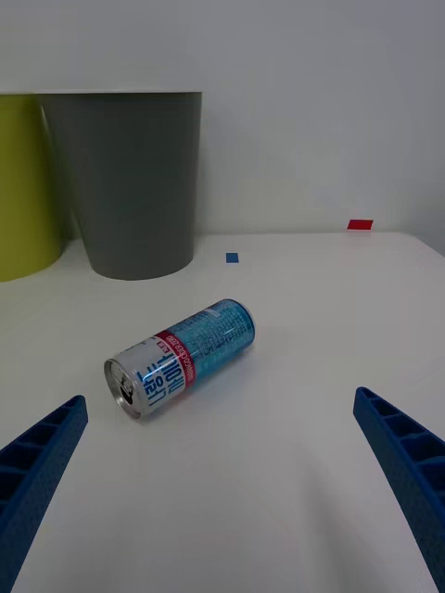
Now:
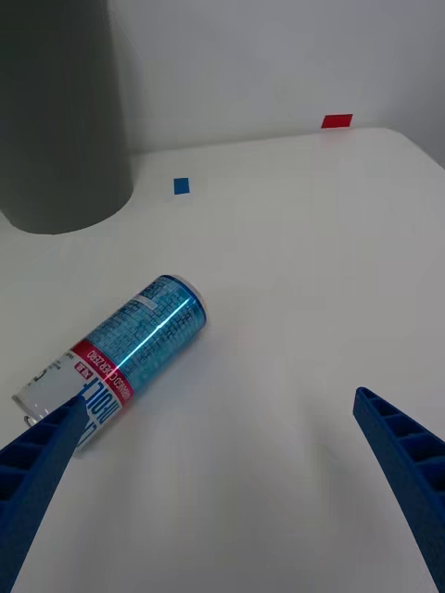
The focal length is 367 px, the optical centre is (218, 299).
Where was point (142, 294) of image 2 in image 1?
[208, 308]
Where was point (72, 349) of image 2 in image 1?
[155, 335]
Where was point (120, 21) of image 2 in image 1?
[201, 142]
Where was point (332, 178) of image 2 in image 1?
[357, 261]
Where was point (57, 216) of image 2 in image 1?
[135, 265]
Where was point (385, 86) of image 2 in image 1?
[399, 201]
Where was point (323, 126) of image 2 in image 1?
[348, 227]
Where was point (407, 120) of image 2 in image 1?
[420, 229]
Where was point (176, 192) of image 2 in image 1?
[227, 261]
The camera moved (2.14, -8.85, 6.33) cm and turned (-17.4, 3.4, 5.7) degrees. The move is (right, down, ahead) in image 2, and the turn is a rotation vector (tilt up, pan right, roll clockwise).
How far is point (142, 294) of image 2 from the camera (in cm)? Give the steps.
Same point in image 1: (208, 308)
Lens distortion: small
With the camera's turn undone = (208, 308) rotated by (17.4, -3.4, -5.7) degrees = (180, 196)
Disparity in y = 196 - 294 = -98 px
Pixels from centre = 196 - 299 = -103 px
Depth = (focal length * move down - pixels from centre * move ahead) / disparity = (367 * (-8.85) - (-103) * 6.33) / (-98) = (-3247.95 - (-651.99)) / (-98) = -2595.96 / (-98) = 26.5 cm
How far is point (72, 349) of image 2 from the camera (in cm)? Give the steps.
Same point in image 1: (155, 335)
Lens distortion: small
With the camera's turn undone = (155, 335) rotated by (17.4, -3.4, -5.7) degrees = (129, 230)
Disparity in y = 230 - 349 = -119 px
Pixels from centre = 230 - 299 = -69 px
Depth = (focal length * move down - pixels from centre * move ahead) / disparity = (367 * (-8.85) - (-69) * 6.33) / (-119) = (-3247.95 - (-436.77)) / (-119) = -2811.18 / (-119) = 23.6 cm
